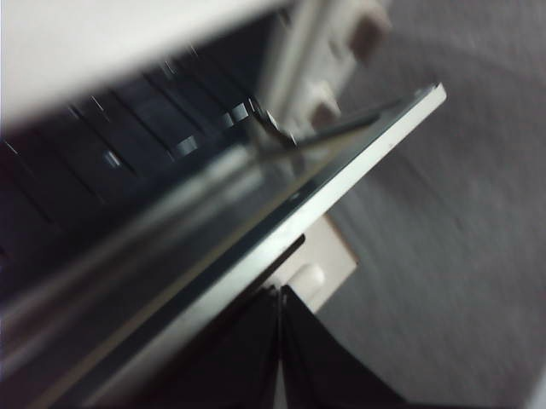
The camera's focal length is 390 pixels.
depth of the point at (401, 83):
43.1 cm
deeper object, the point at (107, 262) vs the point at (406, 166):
The point at (406, 166)
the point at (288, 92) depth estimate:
23.5 cm
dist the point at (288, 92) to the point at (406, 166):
19.1 cm
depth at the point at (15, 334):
24.5 cm
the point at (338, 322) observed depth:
29.9 cm
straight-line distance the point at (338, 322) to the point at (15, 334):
21.9 cm
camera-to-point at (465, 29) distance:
50.0 cm
